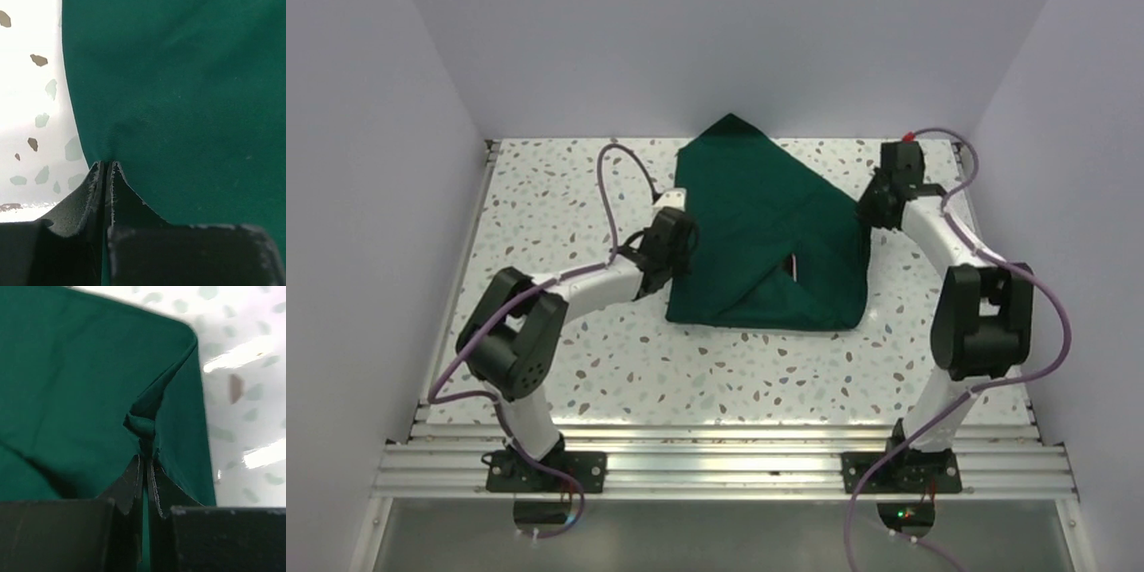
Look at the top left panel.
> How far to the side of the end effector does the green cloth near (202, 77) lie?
6.6cm to the right
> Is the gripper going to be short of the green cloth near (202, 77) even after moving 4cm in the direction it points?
yes
